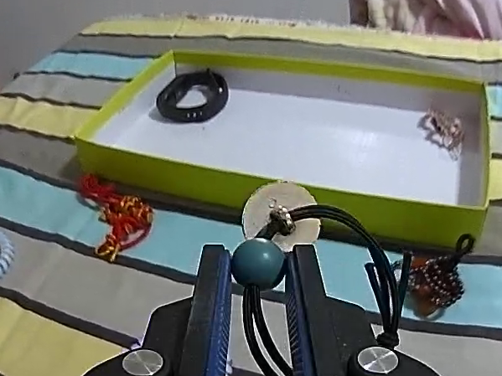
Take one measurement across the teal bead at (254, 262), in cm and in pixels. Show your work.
Actual size ~ 1.2 cm
Opposite edges: (231, 259), (283, 266)
Size in pixels = sqrt((283 - 231)**2 + (266 - 259)**2) = 52 px
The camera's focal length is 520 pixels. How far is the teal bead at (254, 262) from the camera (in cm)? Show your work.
Depth = focal length * actual size / size in pixels = 520 * 1.2 / 52 = 12.0 cm
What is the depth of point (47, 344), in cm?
25.0
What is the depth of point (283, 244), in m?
0.129
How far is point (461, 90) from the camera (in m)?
0.379
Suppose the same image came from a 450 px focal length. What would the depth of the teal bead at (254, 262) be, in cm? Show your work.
Depth = focal length * actual size / size in pixels = 450 * 1.2 / 52 = 10.4 cm
